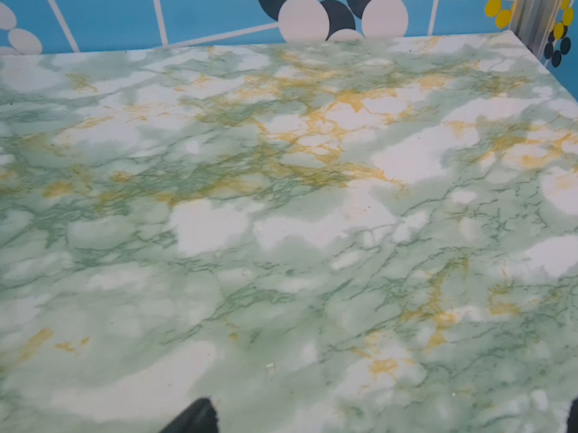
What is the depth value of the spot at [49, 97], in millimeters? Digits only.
344
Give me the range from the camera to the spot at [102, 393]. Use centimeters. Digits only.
18.4
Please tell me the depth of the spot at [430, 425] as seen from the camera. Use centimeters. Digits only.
14.8
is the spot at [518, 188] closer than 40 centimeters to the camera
Yes
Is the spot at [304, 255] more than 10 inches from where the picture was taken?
No
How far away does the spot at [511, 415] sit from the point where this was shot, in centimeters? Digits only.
14.2
